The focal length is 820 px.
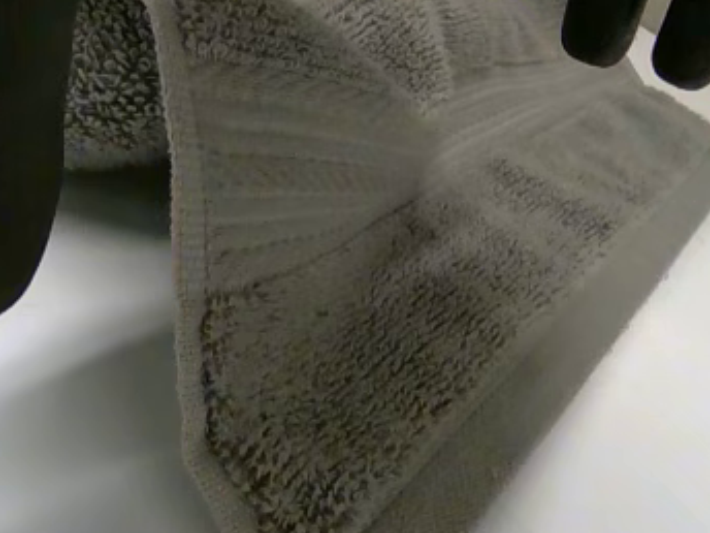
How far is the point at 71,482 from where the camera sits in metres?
0.145

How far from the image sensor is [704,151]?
38.2 cm

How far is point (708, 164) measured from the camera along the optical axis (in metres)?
0.372

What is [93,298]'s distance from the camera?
0.579ft

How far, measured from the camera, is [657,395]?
234 millimetres

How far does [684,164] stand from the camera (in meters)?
0.359
